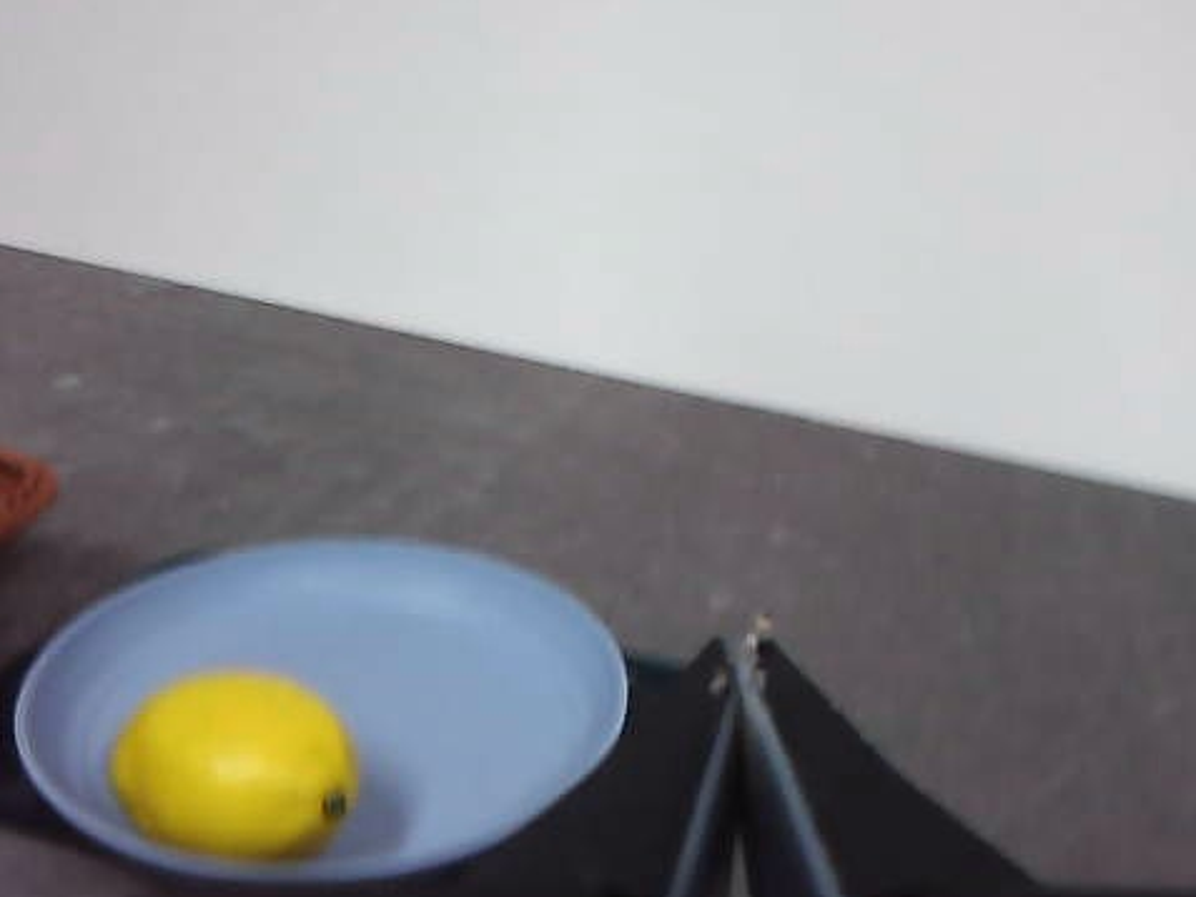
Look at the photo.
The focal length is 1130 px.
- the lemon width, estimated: 7 centimetres.
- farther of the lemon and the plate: The plate.
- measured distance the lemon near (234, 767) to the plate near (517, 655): 15 centimetres.
